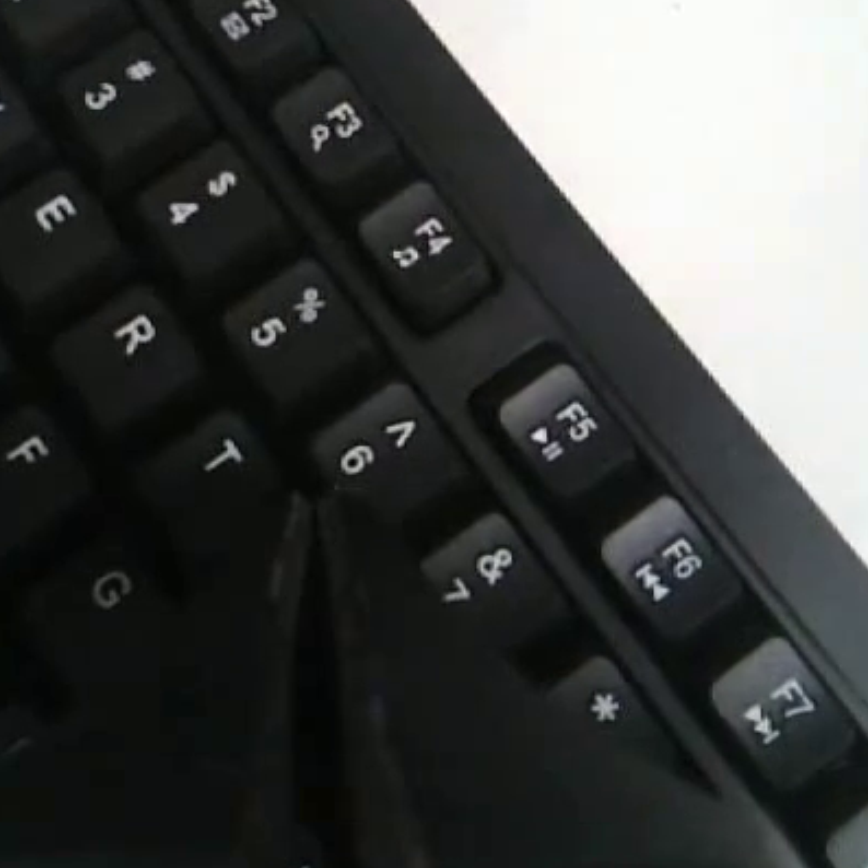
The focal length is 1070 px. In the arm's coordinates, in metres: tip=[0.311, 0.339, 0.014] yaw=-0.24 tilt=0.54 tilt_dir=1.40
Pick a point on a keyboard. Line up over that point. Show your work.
Keyboard: pixel (64, 215)
Spot straight below the gripper: (311, 619)
Gap right in the picture ≈ -0.033 m
Gap up in the picture ≈ 0.049 m
Picture right, in the arm's axes = (cos(yaw), sin(yaw)) = (cos(-0.24), sin(-0.24)) = (0.971, -0.238)
Picture up, in the arm's axes = (-sin(yaw), cos(yaw)) = (0.238, 0.971)
Move = gap right · picture right + gap up · picture up = -0.033 · (0.971, -0.238) + 0.049 · (0.238, 0.971) = (-0.020, 0.055) m
Target = tip + move = (0.311, 0.339) + (-0.020, 0.055) = (0.291, 0.394) m
Length of the move = √((-0.020)² + 0.055²) = 0.059 m
Lined up before moving (within 0.02 m)? 0.059 ≥ 0.02, so no
